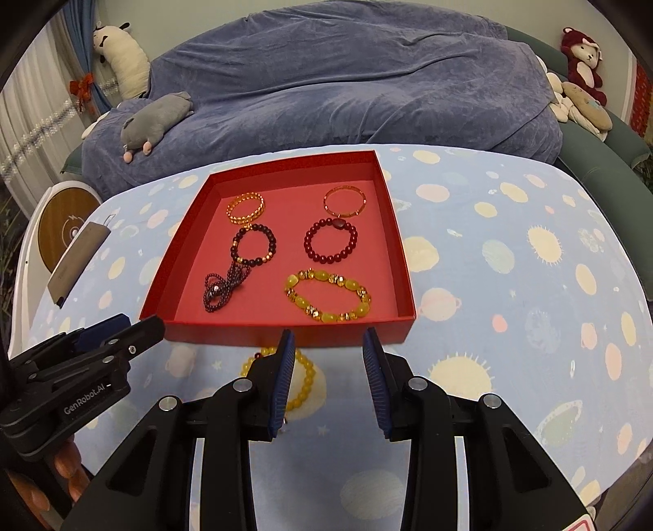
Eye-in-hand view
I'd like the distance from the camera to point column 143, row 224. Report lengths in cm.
The estimated depth of point column 143, row 224 from the camera is 36.8 cm.
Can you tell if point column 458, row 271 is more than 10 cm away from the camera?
Yes.
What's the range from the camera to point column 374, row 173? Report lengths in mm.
The depth of point column 374, row 173 is 313 mm.
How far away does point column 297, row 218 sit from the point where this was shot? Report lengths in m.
The range from the camera to point column 297, row 218 is 0.307 m.
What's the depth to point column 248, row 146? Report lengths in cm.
The distance from the camera to point column 248, row 146 is 77.8 cm.
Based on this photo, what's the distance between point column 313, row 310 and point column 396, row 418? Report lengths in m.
Going straight from point column 313, row 310 to point column 396, row 418 covers 0.163 m.
